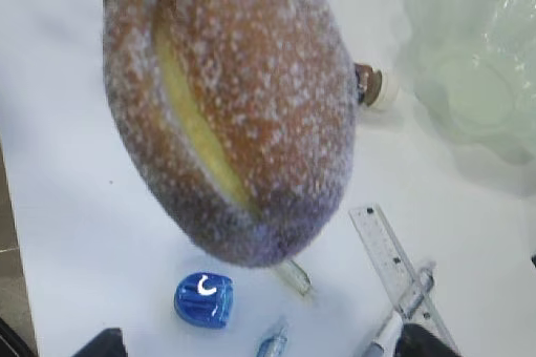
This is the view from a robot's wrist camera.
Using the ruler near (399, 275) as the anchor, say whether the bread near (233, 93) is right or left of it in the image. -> Left
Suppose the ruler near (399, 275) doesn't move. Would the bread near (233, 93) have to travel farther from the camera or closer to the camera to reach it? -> Farther
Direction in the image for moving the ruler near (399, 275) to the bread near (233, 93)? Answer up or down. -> Up
